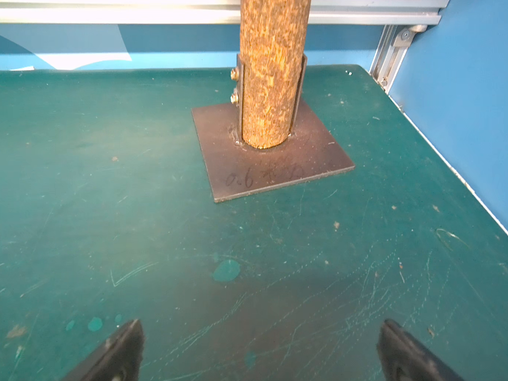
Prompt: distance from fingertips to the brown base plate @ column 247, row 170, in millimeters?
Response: 172

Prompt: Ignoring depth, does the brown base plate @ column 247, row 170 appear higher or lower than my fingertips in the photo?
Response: higher

